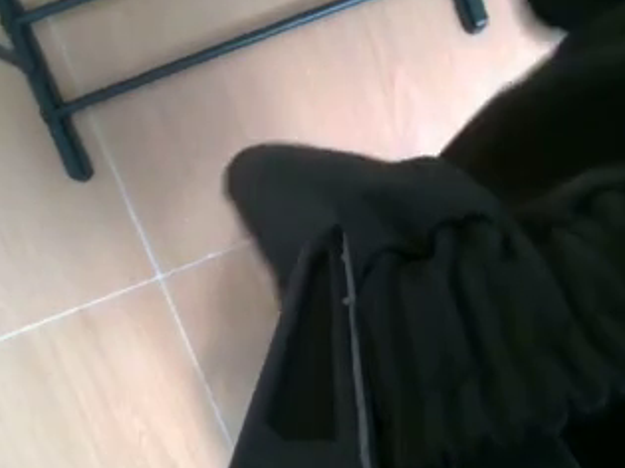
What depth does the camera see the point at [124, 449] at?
46.0 inches.
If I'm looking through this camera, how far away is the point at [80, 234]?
45.4 inches.
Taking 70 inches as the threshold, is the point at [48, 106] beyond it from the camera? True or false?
False.
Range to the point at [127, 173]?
45.3 inches.
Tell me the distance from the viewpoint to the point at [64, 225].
45.3 inches.
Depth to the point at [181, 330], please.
45.8 inches.
